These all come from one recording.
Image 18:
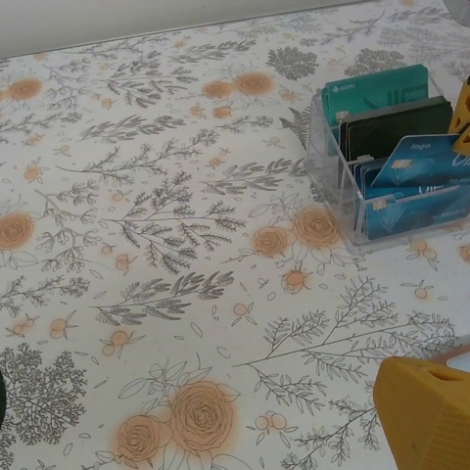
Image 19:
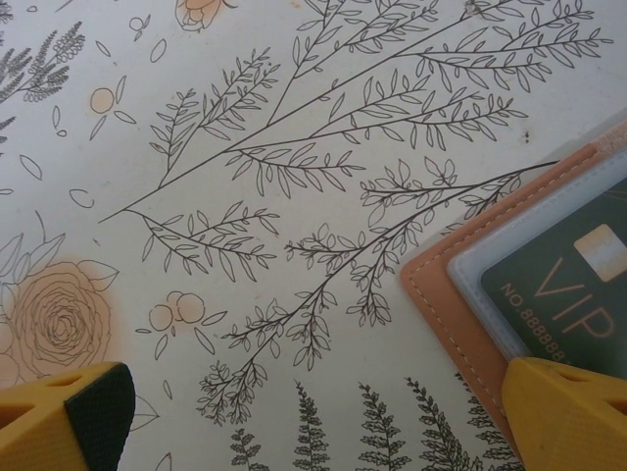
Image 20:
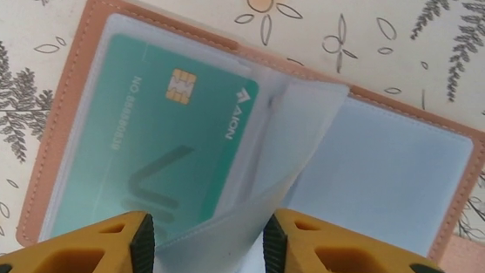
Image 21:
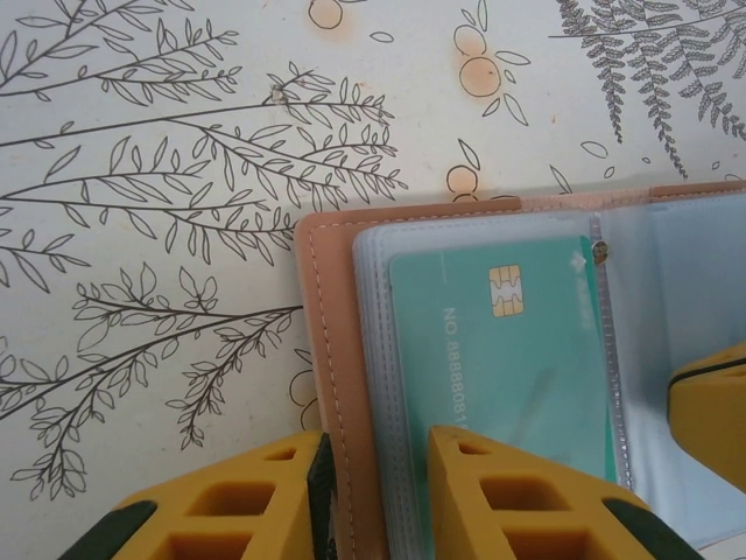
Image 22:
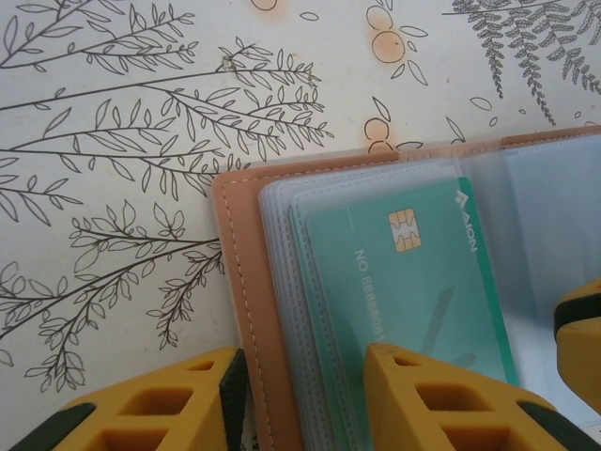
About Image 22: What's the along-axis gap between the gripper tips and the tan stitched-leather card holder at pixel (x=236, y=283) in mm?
About 12 mm
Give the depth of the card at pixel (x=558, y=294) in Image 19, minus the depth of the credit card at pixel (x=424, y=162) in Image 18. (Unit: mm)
-176 mm
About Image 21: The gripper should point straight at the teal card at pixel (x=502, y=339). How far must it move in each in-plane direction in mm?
Right: 28 mm, up: 15 mm
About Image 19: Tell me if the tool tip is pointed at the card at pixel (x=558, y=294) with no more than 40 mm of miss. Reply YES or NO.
NO
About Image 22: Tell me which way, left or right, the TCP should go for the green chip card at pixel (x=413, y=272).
Right
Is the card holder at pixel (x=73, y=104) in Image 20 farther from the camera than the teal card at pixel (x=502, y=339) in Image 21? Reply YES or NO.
YES
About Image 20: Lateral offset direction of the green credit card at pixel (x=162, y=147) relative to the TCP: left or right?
Left
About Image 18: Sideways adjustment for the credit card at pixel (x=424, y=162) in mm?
Right: 165 mm
